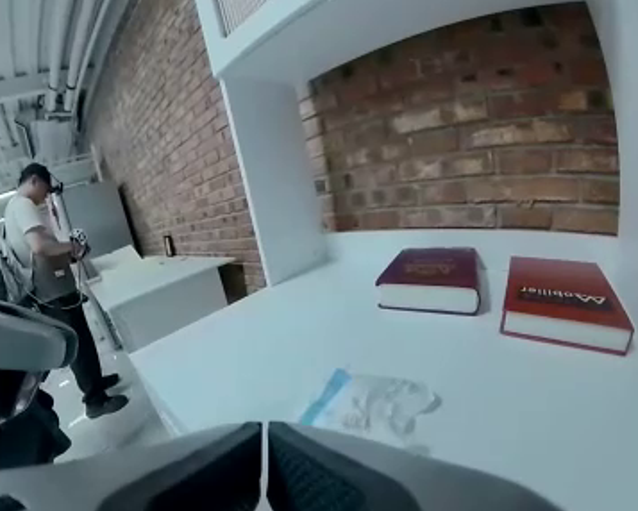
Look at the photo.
What's the depth of the spot at pixel (299, 261) in this frame?
Answer: Approx. 735 mm.
What's the depth of the spot at pixel (165, 199) in this frame?
Answer: Approx. 1558 mm.
What's the depth of the spot at pixel (410, 158) in this frame?
Answer: Approx. 676 mm.
What's the depth of the spot at pixel (104, 401) in this frame?
Answer: Approx. 1157 mm.
What's the depth of the spot at pixel (167, 461) in this frame?
Answer: Approx. 55 mm.
What's the depth of the spot at pixel (34, 140) in this frame?
Answer: Approx. 2235 mm.
Is the spot at pixel (38, 324) more than 200 mm from where the picture was taken?
Answer: No.
